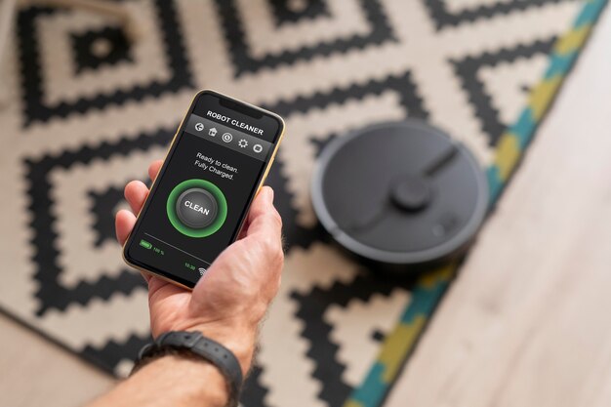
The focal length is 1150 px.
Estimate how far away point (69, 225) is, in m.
1.282
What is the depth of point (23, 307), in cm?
123.0
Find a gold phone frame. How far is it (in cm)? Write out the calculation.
Location: (164, 163)
Edge pixels: (137, 268), (256, 106)
Size in pixels = √((256 - 137)² + (268 - 106)²) = 201 px
Real size ≈ 15.2 cm
Depth = focal length × real size / size in pixels = 1150 × 15.2 / 201 = 87.0 cm
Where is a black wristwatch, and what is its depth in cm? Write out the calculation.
Location: (199, 350)
Edge pixels: (156, 339), (241, 372)
Size in pixels = √((241 - 156)² + (372 - 339)²) = 91 px
Real size ≈ 6.1 cm
Depth = focal length × real size / size in pixels = 1150 × 6.1 / 91 = 77.1 cm
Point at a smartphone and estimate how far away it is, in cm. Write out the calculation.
Location: (203, 187)
Edge pixels: (156, 273), (250, 105)
Size in pixels = √((250 - 156)² + (273 - 105)²) = 193 px
Real size ≈ 14.4 cm
Depth = focal length × real size / size in pixels = 1150 × 14.4 / 193 = 85.8 cm
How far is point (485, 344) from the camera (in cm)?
118.4
